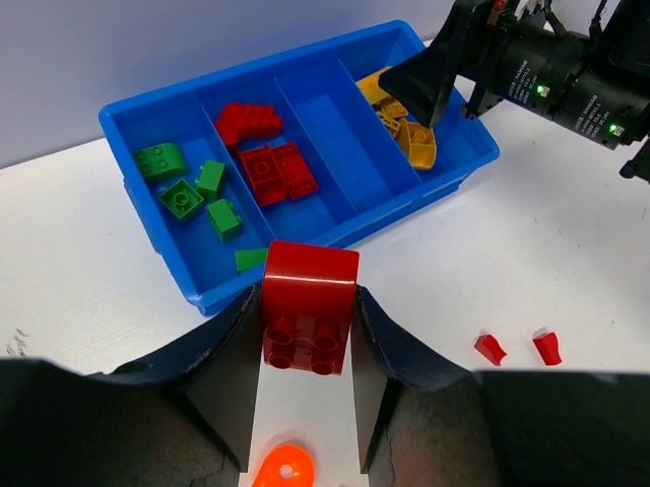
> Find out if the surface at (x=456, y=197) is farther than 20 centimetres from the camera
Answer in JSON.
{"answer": true}
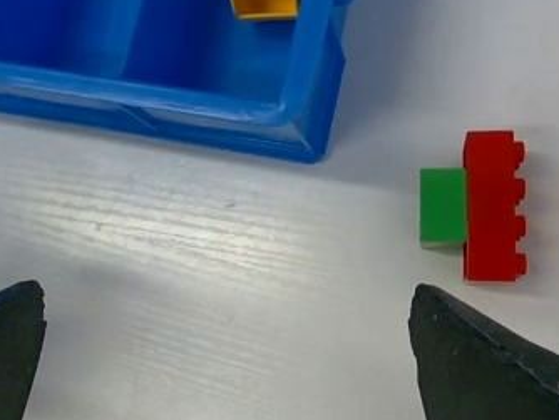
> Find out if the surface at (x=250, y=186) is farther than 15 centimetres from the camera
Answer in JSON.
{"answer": true}
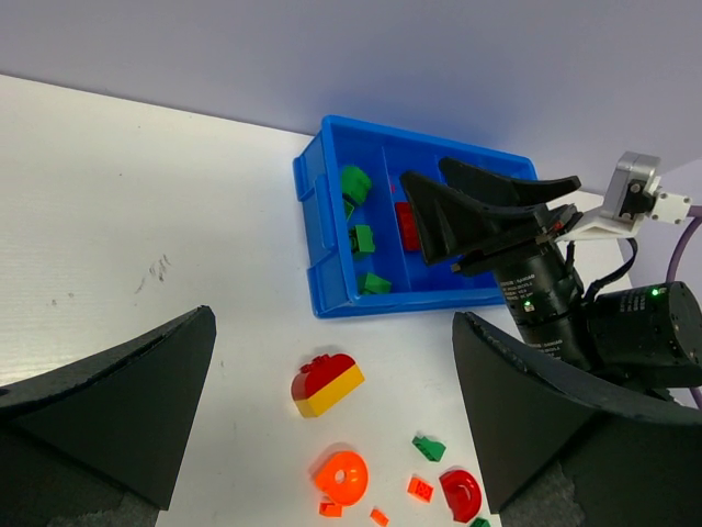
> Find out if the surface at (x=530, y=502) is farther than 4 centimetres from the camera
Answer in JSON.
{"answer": true}
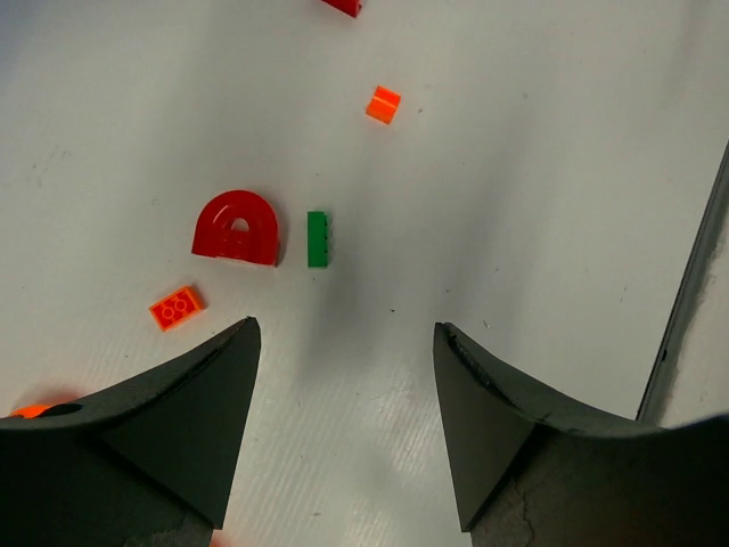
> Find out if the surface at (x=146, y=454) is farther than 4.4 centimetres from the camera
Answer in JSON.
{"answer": true}
